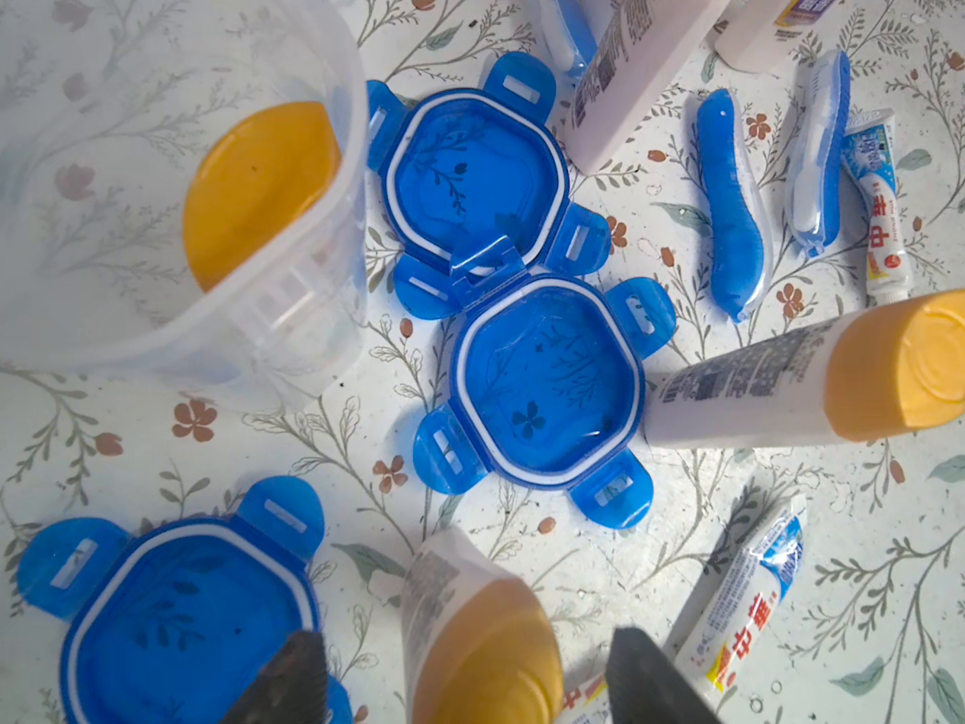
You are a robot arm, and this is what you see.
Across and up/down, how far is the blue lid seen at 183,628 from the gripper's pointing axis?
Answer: Left: 0.108 m, then down: 0.075 m.
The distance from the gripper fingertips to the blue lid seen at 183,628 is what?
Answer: Approx. 0.146 m.
